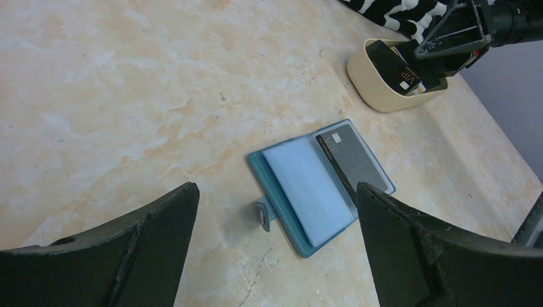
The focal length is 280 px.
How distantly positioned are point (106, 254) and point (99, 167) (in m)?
0.149

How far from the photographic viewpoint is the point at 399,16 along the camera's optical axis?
547mm

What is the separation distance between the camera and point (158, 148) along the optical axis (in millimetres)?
220

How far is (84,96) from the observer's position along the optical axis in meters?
0.211

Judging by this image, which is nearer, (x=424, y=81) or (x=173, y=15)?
(x=173, y=15)

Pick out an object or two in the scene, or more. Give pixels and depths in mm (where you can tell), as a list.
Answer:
- teal card holder [301, 192]: 252 mm
- zebra-striped cloth [397, 10]

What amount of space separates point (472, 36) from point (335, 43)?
0.176 meters

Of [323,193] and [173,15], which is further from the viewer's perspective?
[173,15]

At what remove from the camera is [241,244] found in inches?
8.58

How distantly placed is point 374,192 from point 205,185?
5.64 inches

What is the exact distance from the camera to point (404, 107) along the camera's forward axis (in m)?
0.392

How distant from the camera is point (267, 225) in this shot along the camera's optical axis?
0.230 m

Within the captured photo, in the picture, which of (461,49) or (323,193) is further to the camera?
(461,49)

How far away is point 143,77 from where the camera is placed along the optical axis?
0.242 meters

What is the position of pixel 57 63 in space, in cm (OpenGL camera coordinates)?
(-17.0, 7.0, -21.3)

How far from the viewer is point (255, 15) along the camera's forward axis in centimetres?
35.9

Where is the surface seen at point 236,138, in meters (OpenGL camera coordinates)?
(-0.037, 0.014, -0.260)

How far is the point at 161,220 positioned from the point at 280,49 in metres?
0.298
